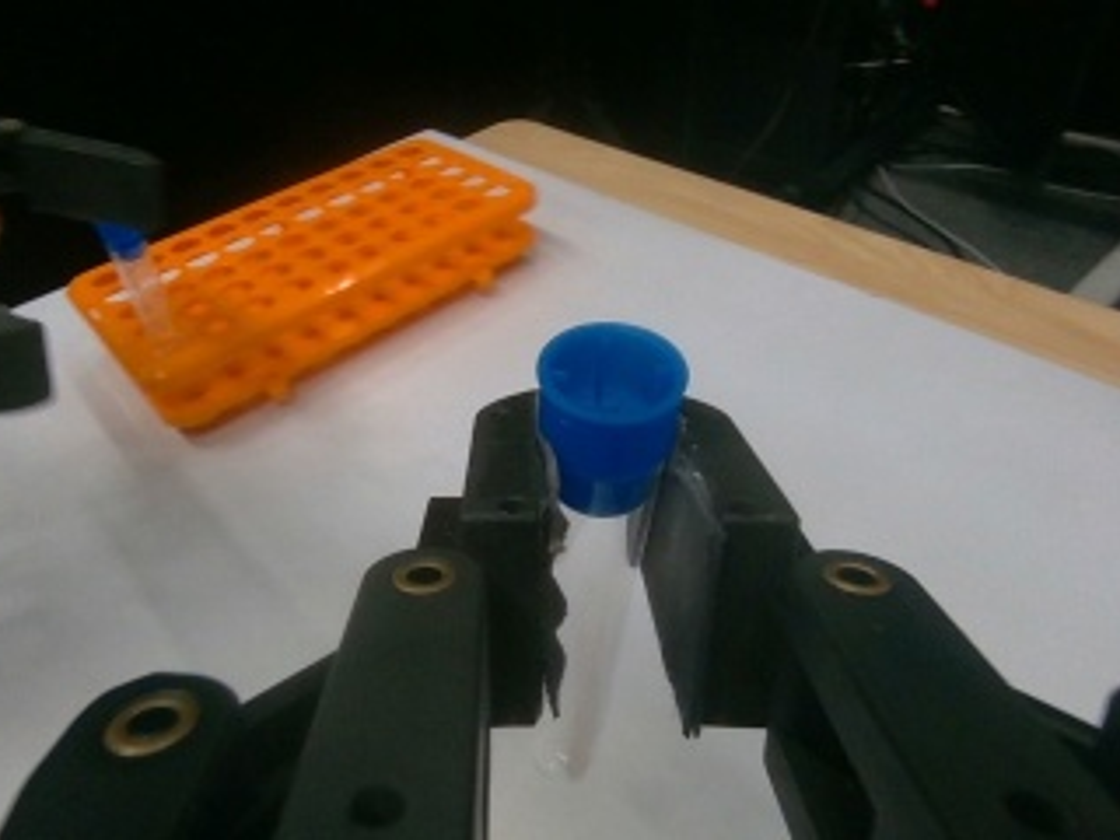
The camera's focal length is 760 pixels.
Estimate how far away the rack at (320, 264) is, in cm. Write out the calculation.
True span ≈ 23.8 cm
Edges: (120, 362), (533, 187)
Span in pixels = √((533 − 120)² + (362 − 187)²) = 449 px
Depth = focal length × true span / span in pixels = 760 × 23.8 / 449 = 40.3 cm
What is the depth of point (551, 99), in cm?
162.7
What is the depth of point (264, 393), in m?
0.395
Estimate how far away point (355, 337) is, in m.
0.405
